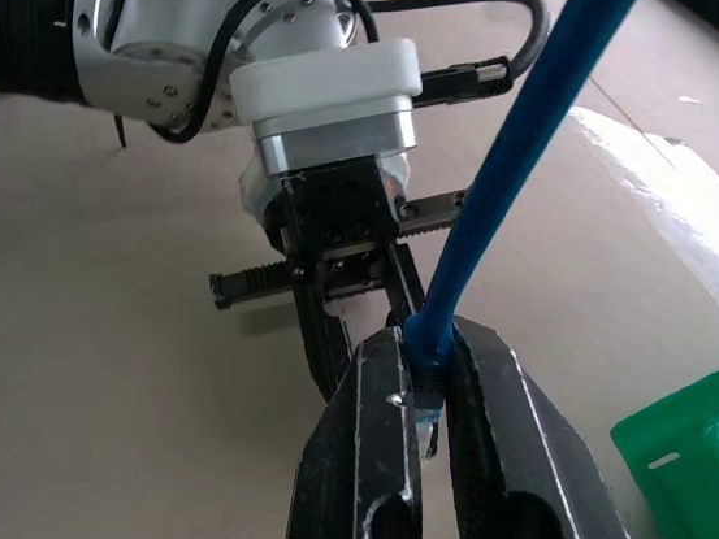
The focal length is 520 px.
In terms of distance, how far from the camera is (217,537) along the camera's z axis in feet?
0.563

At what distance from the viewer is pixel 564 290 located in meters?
0.237

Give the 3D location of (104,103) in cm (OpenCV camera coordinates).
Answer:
(-11.3, -7.4, 23.1)

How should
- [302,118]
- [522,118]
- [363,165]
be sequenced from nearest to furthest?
[522,118] < [302,118] < [363,165]

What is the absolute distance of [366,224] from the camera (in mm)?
182

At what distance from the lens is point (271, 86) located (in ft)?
0.467

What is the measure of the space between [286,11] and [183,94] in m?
0.059

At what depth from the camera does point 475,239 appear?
0.068 meters

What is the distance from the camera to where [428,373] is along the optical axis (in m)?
0.084

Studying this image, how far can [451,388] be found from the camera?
0.264 ft

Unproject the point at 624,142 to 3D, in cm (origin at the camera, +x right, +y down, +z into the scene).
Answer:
(16.2, -7.8, 30.8)

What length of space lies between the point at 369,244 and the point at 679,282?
0.536 feet

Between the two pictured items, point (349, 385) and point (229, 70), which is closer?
point (349, 385)

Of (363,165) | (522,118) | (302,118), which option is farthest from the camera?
(363,165)

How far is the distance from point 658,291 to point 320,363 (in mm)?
170

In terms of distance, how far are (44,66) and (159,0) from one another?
0.055m

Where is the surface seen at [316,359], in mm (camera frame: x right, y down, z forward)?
(-15, 32, 180)

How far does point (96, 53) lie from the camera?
0.693 feet

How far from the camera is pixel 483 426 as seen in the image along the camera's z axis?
65mm

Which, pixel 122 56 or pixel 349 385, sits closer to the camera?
pixel 349 385

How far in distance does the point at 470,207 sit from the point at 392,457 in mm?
33

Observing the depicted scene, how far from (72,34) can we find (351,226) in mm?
138

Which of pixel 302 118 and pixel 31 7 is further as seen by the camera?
pixel 31 7
